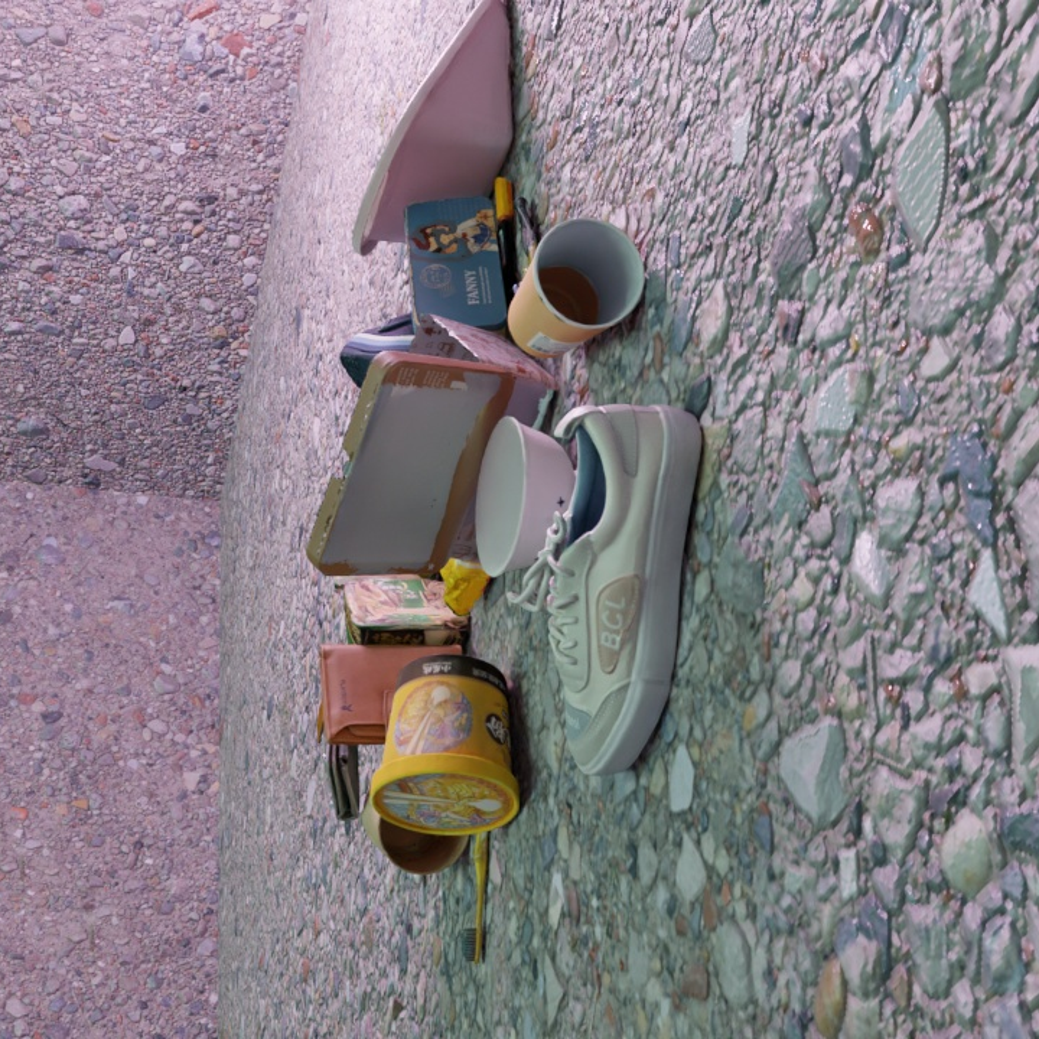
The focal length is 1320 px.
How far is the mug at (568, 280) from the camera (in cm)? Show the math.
Opposite edges: (571, 219), (571, 350)
Physical size across the line of sight ≈ 9.4 cm
Size in pixels = 350 - 219 = 131 px
Distance = focal length × physical size / size in pixels = 1320 × 9.4 / 131 = 94.7 cm
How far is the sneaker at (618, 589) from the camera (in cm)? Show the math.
Opposite edges: (630, 404), (583, 774)
Physical size across the line of sight ≈ 23.2 cm
Size in pixels = √((630 - 583)² + (774 - 404)²) = 373 px
Distance = focal length × physical size / size in pixels = 1320 × 23.2 / 373 = 82.1 cm
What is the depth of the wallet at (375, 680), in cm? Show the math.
Opposite edges: (320, 651), (461, 651)
Physical size across the line of sight ≈ 12.6 cm
Size in pixels = 461 - 320 = 141 px
Distance = focal length × physical size / size in pixels = 1320 × 12.6 / 141 = 118.0 cm
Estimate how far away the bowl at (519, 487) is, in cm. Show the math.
Opposite edges: (553, 437), (485, 573)
Physical size across the line of sight ≈ 11.2 cm
Size in pixels = √((553 - 485)² + (573 - 437)²) = 152 px
Distance = focal length × physical size / size in pixels = 1320 × 11.2 / 152 = 97.3 cm
